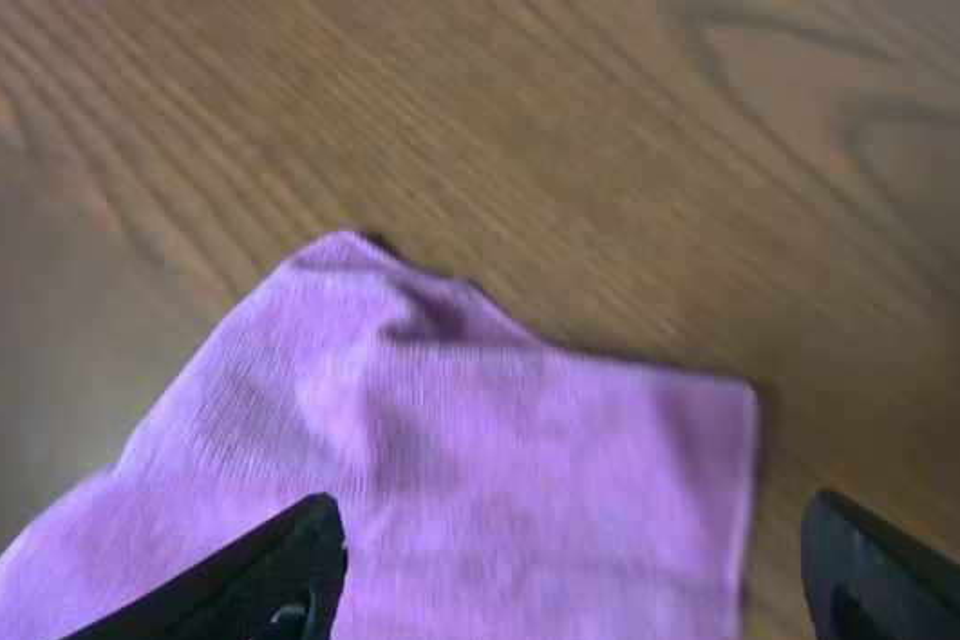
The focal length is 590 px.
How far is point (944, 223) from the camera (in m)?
0.25
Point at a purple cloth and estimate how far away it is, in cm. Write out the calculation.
Location: (530, 467)
Edge pixels: (131, 441), (755, 442)
Size in the image = √((755 − 131)² + (442 − 441)²) = 624 px
Actual size ≈ 22.6 cm
Distance = focal length × actual size / size in the image = 590 × 22.6 / 624 = 21.4 cm
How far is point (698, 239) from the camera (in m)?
0.25
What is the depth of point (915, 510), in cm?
22.2
